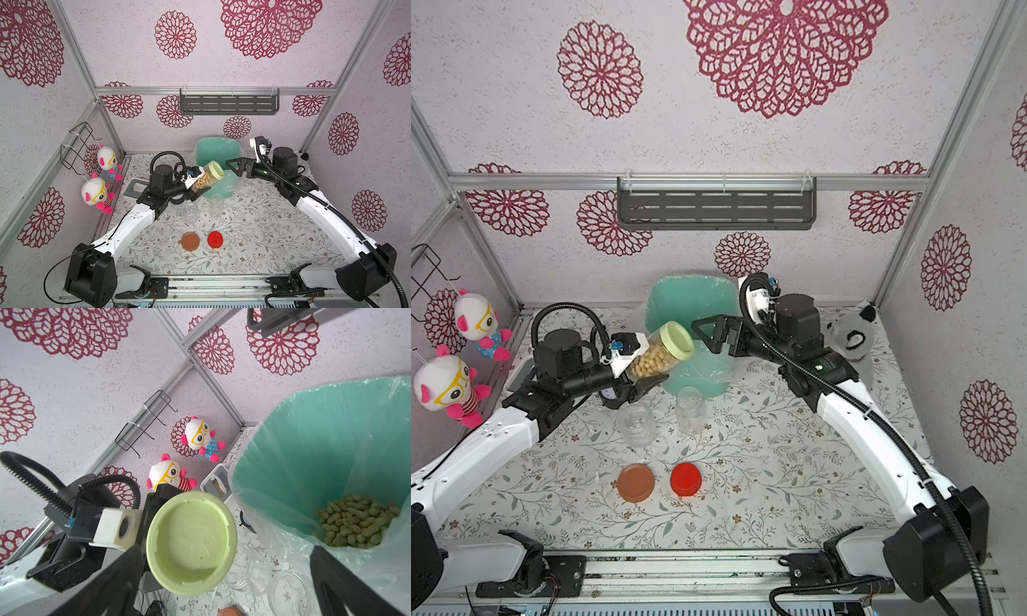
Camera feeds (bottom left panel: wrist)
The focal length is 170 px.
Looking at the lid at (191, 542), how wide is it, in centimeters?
approximately 7.3 centimeters
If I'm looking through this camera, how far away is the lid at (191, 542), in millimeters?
approximately 147 millimeters
